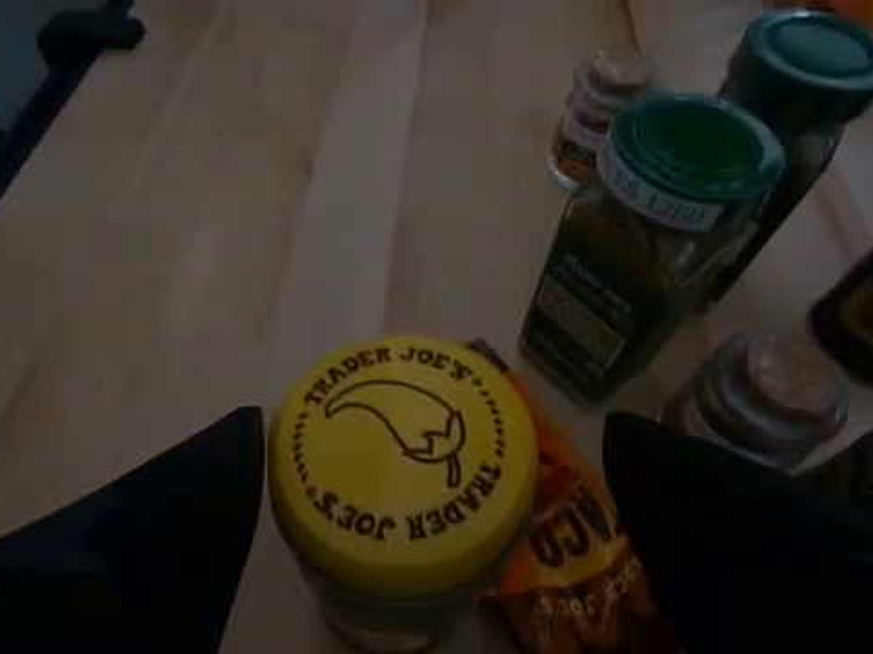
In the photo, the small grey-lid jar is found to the right of the gripper.
